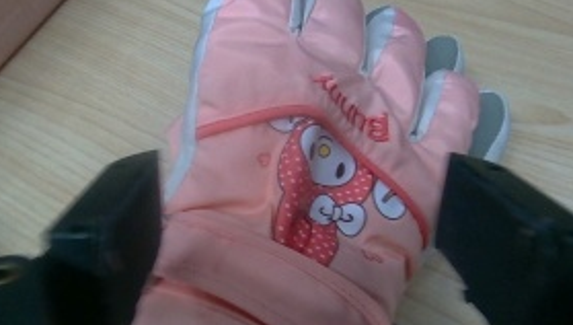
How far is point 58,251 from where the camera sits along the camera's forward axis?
0.209ft

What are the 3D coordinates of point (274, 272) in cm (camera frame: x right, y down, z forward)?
(-0.3, 2.8, 11.5)

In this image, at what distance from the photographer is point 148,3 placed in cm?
28.6

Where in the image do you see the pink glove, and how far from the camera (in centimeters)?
[315,173], 13.3 centimeters

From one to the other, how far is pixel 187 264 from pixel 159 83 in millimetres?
173

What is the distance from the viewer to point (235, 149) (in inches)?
5.09

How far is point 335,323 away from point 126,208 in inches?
2.66

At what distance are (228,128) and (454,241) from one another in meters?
0.069

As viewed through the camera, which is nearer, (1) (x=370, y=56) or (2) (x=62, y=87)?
(1) (x=370, y=56)

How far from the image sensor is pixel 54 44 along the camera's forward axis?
277mm

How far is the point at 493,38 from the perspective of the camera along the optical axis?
24.6cm

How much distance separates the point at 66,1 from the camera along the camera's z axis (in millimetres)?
295

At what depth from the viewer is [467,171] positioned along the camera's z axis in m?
0.087

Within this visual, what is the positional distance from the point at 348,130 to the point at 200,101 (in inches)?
1.81

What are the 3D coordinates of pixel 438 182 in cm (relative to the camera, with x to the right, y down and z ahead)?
(4.8, 0.6, 14.7)

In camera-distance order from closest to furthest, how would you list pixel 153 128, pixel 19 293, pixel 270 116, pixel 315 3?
pixel 19 293, pixel 270 116, pixel 315 3, pixel 153 128

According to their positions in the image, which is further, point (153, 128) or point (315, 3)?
point (153, 128)

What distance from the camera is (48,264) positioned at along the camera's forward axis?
64 mm
